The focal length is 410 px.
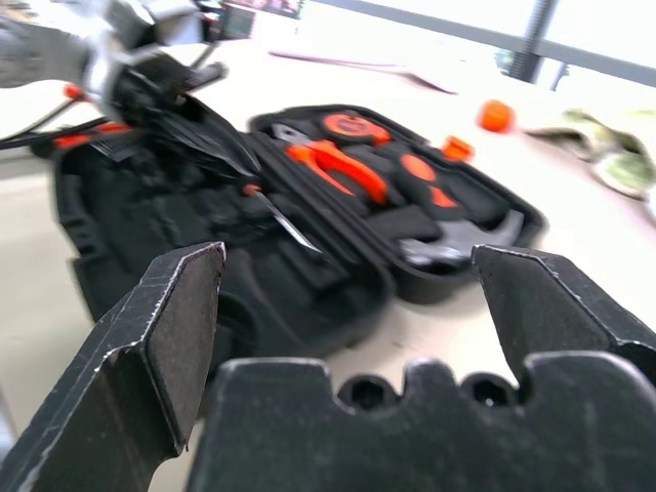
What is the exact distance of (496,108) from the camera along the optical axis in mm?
509

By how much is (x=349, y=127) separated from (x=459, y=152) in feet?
0.348

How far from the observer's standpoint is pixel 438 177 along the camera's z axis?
326 millimetres

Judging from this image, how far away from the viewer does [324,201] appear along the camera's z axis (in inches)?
10.79

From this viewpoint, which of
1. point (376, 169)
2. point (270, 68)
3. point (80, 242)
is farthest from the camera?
point (270, 68)

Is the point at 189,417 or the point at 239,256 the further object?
the point at 239,256

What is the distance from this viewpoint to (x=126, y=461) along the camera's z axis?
61 millimetres

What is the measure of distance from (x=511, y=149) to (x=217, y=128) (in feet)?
1.164

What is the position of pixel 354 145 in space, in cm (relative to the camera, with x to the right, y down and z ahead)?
(2.9, -9.2, 36.9)

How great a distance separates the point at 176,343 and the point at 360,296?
6.70 inches

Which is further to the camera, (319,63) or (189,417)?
(319,63)

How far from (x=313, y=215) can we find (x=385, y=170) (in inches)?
3.58

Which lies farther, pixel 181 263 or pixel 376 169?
pixel 376 169

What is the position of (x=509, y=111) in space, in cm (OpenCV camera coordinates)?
(23.8, -17.0, 50.9)

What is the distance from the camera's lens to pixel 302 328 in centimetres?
20.3

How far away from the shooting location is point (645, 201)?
0.397 metres

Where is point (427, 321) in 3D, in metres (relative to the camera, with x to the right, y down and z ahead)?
(0.061, 0.044, 0.236)

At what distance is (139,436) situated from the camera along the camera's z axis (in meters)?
0.062

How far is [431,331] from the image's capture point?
0.755 feet

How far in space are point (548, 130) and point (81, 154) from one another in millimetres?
509

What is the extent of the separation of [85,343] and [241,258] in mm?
168

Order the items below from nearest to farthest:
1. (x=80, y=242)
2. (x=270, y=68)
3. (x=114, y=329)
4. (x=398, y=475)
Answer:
(x=398, y=475) < (x=114, y=329) < (x=80, y=242) < (x=270, y=68)

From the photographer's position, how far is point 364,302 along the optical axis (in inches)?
8.96
